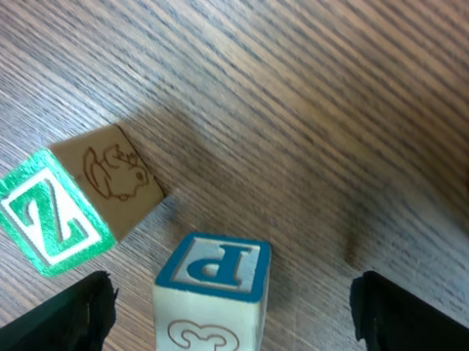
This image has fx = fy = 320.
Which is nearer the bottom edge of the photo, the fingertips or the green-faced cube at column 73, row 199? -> the fingertips
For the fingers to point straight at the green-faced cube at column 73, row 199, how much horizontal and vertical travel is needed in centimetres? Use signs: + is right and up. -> [-3.9, +3.3]
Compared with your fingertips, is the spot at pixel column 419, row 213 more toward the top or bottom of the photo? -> top
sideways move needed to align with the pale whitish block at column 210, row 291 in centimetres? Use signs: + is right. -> -0.6
